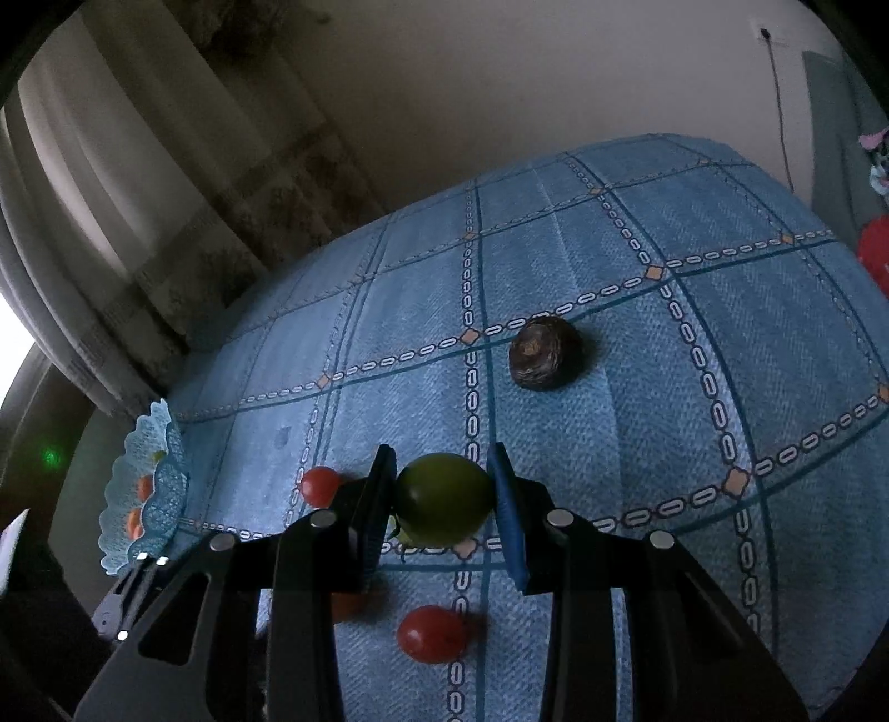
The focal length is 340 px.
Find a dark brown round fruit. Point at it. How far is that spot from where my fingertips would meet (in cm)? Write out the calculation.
Where the fingertips would meet: at (444, 460), depth ≈ 12.9 cm
Dark brown round fruit: at (548, 349), depth ≈ 16.2 cm
Ahead = object depth - fingertip depth = 16.2 - 12.9 = 3.3 cm
Right of the fingertips ≈ 5.1 cm
Down from the fingertips ≈ -4.5 cm
Total distance = sqrt(ahead^2 + right^2 + down^2) = sqrt(3.3^2 + 5.1^2 + (-4.5)^2) = 7.6 cm
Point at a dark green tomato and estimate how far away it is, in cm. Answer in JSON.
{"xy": [443, 492], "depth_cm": 9.9}
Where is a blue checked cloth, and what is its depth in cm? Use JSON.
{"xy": [727, 415], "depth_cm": 11.4}
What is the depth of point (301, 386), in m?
0.276
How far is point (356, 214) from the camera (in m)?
1.052
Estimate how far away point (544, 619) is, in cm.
10.7
